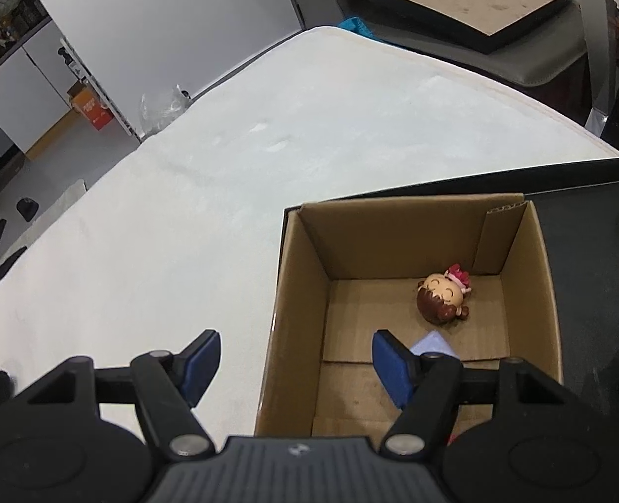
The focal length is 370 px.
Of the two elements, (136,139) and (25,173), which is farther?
(25,173)

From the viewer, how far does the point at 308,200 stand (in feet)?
1.25

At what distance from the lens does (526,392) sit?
0.08 m

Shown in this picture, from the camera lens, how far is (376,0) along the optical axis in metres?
0.54

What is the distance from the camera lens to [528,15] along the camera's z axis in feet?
1.44

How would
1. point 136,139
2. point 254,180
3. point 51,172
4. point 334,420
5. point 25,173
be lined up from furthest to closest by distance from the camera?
point 25,173 > point 51,172 > point 136,139 > point 254,180 > point 334,420

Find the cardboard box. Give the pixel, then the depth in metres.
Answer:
(544, 286), 0.166 metres

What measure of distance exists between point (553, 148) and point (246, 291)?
34.9 centimetres

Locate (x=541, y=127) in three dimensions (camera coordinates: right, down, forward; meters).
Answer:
(0.256, -0.135, 0.329)

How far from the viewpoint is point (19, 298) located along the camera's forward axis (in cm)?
46.9

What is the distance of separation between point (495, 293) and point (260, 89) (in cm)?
45.2

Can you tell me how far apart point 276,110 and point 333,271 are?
0.979 ft

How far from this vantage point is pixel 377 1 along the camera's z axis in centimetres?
54.0

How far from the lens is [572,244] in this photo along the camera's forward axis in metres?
0.26

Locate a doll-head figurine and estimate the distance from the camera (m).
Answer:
(443,298), 0.237 m

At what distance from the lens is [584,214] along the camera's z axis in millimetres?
266

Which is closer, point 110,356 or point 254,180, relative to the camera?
point 110,356

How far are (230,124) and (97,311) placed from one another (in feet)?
1.05

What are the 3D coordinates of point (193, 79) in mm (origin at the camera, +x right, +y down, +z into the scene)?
(-479, -717, 1365)
